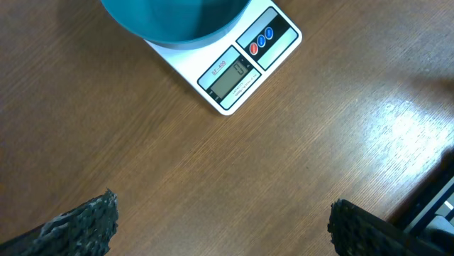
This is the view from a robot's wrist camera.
How far do the arm's fingertips sit from the scale at (225, 67)? Answer: 23.3 centimeters
Side of the red round button at (254, 47) with respect to the end effector: left or right? Answer: right
Guess how far the red round button at (254, 47) is from the lens. Answer: 30.1 centimeters
To point directly at the red round button at (254, 47), which way does the arm need to shift in the wrist camera view, upward or downward? Answer: up
